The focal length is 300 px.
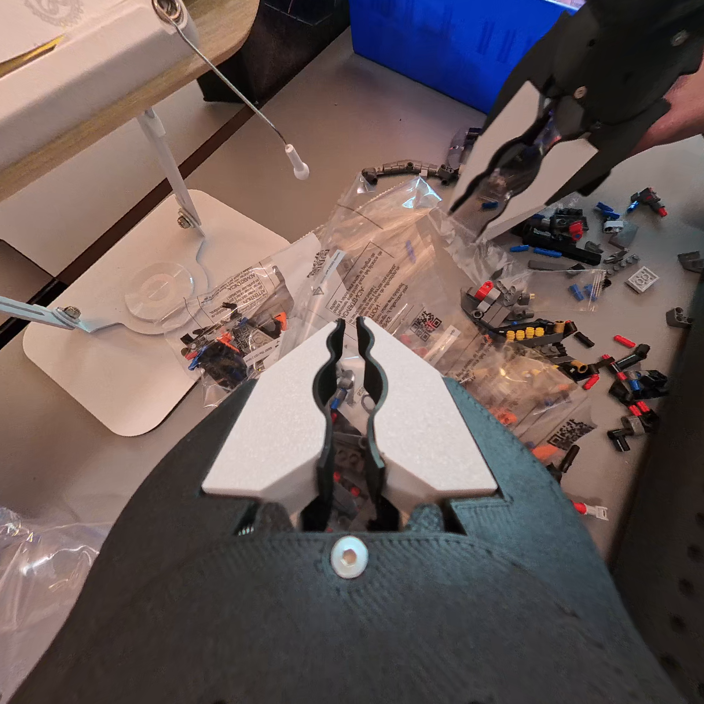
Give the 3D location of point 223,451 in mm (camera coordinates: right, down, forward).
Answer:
(-31, 24, 71)

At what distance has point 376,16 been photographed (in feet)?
1.12

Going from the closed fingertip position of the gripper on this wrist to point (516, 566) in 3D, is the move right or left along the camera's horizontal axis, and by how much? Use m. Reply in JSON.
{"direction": "right", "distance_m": 0.027}

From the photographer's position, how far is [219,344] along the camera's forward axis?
0.821ft

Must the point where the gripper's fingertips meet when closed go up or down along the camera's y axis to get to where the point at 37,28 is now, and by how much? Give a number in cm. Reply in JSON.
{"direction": "up", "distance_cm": 10.7}

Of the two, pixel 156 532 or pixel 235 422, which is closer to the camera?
pixel 156 532

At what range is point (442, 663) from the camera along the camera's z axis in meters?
0.04

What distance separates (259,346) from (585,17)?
0.975ft

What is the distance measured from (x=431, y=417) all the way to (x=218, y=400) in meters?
0.21

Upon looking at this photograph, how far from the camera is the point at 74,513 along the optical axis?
0.22 m

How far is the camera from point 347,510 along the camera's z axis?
0.621ft

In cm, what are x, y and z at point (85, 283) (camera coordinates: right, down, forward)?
(-25.8, -6.6, 28.6)

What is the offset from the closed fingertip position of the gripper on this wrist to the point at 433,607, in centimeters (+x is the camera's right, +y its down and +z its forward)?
(1.2, 5.3, -10.8)

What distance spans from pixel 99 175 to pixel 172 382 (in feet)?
0.91

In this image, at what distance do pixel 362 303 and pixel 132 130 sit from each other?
1.210 ft

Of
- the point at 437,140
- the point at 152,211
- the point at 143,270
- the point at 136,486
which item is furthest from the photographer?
the point at 437,140

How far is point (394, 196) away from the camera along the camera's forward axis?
1.018 feet

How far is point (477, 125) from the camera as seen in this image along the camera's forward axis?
0.35 meters

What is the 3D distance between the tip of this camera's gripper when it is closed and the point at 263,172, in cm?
27.8

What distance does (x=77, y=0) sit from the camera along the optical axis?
0.12 metres

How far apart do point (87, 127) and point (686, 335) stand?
440 mm

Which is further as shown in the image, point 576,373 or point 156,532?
point 576,373

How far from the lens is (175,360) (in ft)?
0.85

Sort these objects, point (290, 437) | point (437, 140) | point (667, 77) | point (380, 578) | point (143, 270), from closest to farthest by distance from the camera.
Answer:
point (380, 578), point (290, 437), point (667, 77), point (143, 270), point (437, 140)

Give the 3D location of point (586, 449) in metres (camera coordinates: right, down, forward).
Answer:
(0.183, 0.076, 0.230)

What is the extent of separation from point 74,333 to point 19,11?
0.23 metres

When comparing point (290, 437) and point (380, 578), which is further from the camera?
point (290, 437)
